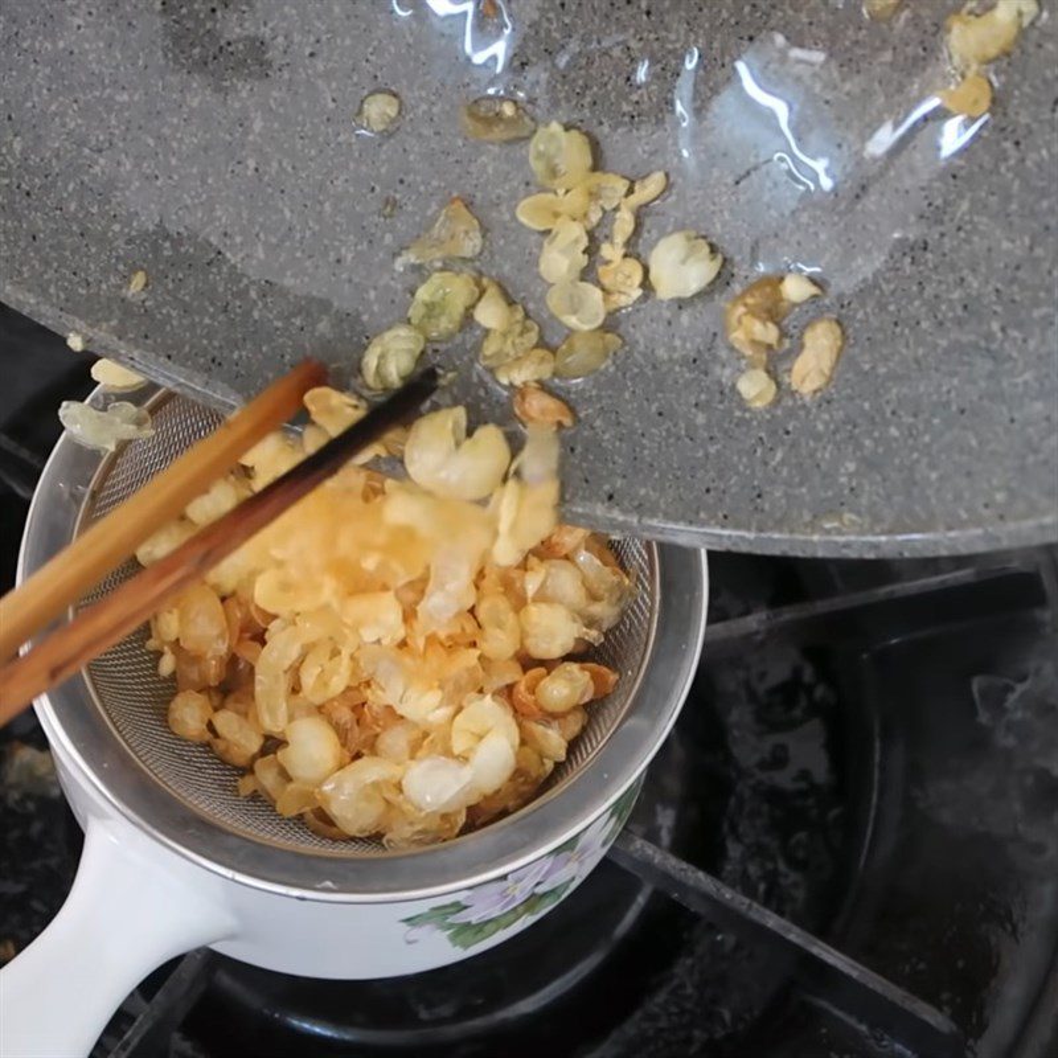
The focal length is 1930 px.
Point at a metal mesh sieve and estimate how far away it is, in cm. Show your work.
Position in the image: (195, 761)
Opposite edges: (99, 657), (627, 705)
Size in pixels = √((627 − 99)² + (705 − 657)²) = 530 px
True size ≈ 11.1 cm
Depth = focal length × true size ÷ size in pixels = 1930 × 11.1 ÷ 530 = 40.4 cm
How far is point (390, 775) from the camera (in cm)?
39.3
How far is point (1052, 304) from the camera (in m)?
0.342
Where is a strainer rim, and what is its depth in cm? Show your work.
Position in the image: (372, 870)
Opposite edges: (49, 738), (652, 754)
Size in pixels = √((652 − 49)² + (754 − 738)²) = 603 px
True size ≈ 11.9 cm
Depth = focal length × true size ÷ size in pixels = 1930 × 11.9 ÷ 603 = 38.1 cm
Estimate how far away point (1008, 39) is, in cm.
34.4
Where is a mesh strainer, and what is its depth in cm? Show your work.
Position in the image: (249, 825)
Opposite edges: (53, 693), (651, 751)
Size in pixels = √((651 − 53)² + (751 − 693)²) = 601 px
True size ≈ 12.2 cm
Depth = focal length × true size ÷ size in pixels = 1930 × 12.2 ÷ 601 = 39.2 cm
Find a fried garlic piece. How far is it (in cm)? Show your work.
Position in the image: (455, 455)
Opposite edges: (407, 441), (505, 471)
Size in pixels = √((505 − 407)² + (471 − 441)²) = 102 px
True size ≈ 1.9 cm
Depth = focal length × true size ÷ size in pixels = 1930 × 1.9 ÷ 102 = 36.0 cm
